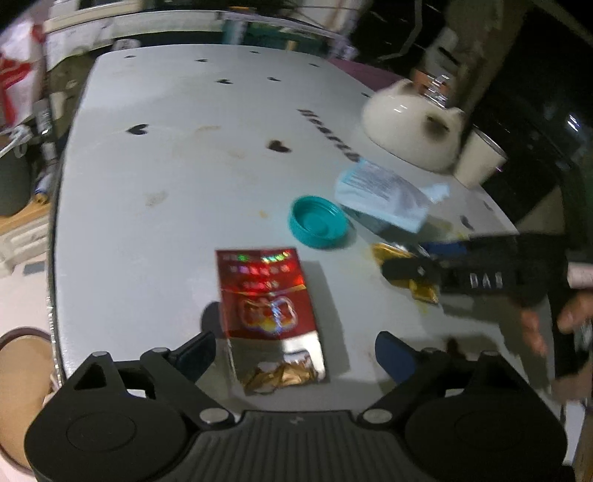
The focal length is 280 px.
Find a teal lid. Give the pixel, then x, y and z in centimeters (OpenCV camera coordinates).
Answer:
(318, 222), at (1.9, -4.1, 23.2)

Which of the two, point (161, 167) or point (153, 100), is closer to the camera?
point (161, 167)

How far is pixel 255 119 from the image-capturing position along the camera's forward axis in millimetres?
325

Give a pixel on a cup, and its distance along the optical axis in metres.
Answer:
(478, 159), 0.383 metres

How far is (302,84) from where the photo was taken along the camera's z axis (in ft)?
1.57

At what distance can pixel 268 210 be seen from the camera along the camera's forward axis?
0.766ft

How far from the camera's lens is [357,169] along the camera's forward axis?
234mm

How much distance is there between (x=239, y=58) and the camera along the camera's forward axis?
0.51m

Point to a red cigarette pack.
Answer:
(267, 296)

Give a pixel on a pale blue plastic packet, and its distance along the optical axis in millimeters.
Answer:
(385, 193), 209 millimeters

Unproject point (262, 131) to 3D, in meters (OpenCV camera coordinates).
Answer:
(-0.042, -0.172, 0.311)

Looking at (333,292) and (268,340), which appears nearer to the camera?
(268,340)

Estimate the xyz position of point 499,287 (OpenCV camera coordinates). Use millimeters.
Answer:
(124, 10, 137)

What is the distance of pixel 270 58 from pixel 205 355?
2.422ft

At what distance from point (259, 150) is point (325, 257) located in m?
0.15

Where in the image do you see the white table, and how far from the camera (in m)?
(185,167), 0.236 m

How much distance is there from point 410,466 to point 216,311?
0.486 ft

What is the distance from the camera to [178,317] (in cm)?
15.9

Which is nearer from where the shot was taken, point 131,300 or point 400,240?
point 131,300

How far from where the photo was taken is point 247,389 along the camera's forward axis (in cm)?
13.3

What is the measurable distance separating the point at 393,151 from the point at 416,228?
0.26 m

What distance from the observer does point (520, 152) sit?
1.64 meters
